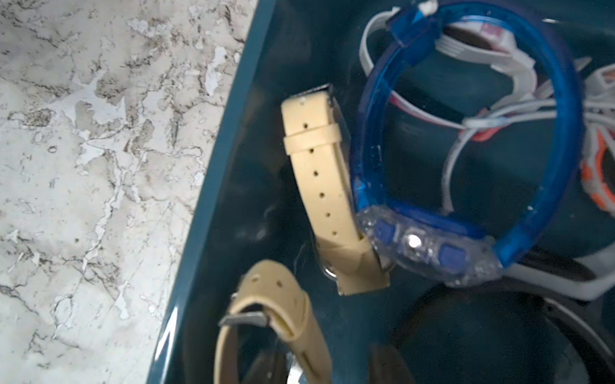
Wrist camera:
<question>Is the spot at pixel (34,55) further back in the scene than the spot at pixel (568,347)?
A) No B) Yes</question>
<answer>B) Yes</answer>
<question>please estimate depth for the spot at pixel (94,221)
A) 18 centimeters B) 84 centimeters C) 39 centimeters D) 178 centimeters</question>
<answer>A) 18 centimeters</answer>
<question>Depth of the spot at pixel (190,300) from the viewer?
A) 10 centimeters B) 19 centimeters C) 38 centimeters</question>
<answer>A) 10 centimeters</answer>
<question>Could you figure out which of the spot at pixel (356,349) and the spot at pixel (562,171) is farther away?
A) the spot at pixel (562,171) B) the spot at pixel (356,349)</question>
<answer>B) the spot at pixel (356,349)</answer>
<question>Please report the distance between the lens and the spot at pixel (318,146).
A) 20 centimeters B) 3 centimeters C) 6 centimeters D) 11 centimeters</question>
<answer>D) 11 centimeters</answer>
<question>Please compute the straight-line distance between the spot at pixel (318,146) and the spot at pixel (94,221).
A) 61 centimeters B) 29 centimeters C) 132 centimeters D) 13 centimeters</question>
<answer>D) 13 centimeters</answer>
